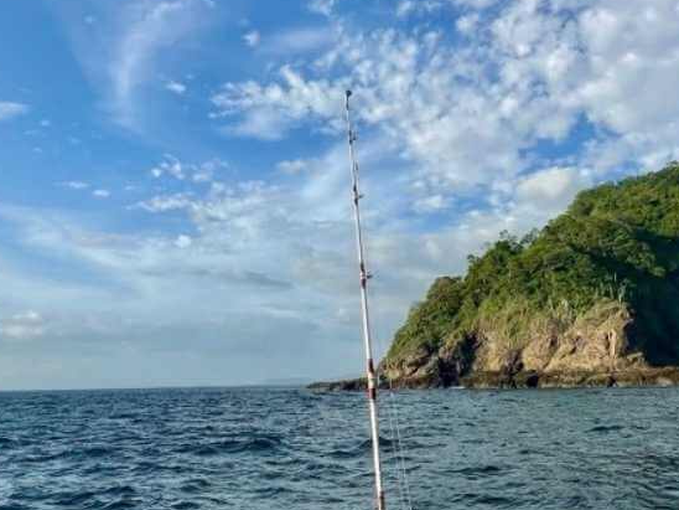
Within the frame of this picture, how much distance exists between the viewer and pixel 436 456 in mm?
24006

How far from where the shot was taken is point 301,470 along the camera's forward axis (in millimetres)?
21929

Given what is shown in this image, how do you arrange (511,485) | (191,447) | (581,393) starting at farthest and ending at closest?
(581,393) > (191,447) > (511,485)

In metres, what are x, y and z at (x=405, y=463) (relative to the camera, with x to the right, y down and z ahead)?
(2.41, 7.47, 22.39)

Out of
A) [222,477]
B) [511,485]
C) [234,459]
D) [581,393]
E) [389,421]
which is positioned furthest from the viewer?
[581,393]

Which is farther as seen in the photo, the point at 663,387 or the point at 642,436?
the point at 663,387

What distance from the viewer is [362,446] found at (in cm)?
2895

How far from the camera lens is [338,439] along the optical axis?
33.2 m

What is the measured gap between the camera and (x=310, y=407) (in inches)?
2603

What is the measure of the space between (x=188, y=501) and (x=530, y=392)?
62483 millimetres

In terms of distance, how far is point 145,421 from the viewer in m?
50.7

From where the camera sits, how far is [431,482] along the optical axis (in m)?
18.6

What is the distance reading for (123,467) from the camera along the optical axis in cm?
2412

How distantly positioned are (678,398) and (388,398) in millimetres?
29782

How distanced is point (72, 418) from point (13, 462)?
31.1 metres

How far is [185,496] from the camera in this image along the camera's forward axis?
1771 centimetres

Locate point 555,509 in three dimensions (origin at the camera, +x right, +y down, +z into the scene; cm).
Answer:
(490, 579, 1399)

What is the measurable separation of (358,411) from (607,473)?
131 ft

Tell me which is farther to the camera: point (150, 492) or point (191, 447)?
point (191, 447)

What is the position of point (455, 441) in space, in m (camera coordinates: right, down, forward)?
(5.33, 8.56, 28.61)

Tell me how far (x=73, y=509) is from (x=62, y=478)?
586 centimetres

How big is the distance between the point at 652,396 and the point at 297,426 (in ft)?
107
